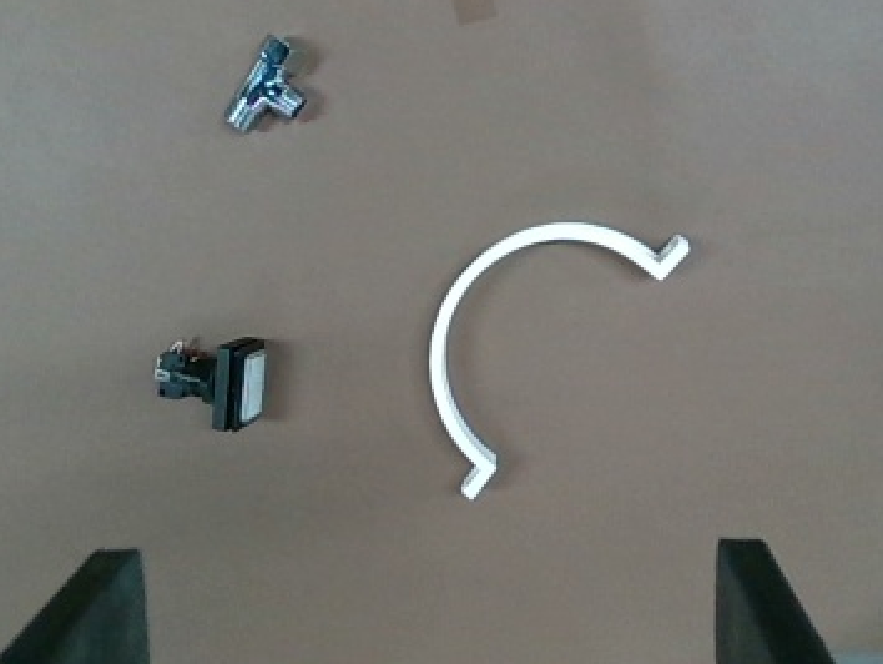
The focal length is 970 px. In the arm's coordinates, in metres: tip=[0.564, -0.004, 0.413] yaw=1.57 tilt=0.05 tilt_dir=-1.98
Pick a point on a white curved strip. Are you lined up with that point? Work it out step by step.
White curved strip: pixel (569, 230)
Going straight down, the gripper lands at: (511, 255)
Gap right in the image ≈ 0.035 m
Gap up in the image ≈ 0.015 m
Image right, in the arm's axes = (cos(yaw), sin(yaw)) = (cos(1.57), sin(1.57)) = (0.001, 1.000)
Image up, in the arm's axes = (-sin(yaw), cos(yaw)) = (-1.000, 0.001)
Move = gap right × image right + gap up × image up = 0.035 × (0.001, 1.000) + 0.015 × (-1.000, 0.001) = (-0.015, 0.035) m
Target = tip + move = (0.564, -0.004) + (-0.015, 0.035) = (0.549, 0.031) m
Length of the move = √((-0.015)² + 0.035²) = 0.038 m
Lined up (within 0.02 m)? 0.038 ≥ 0.02, so no
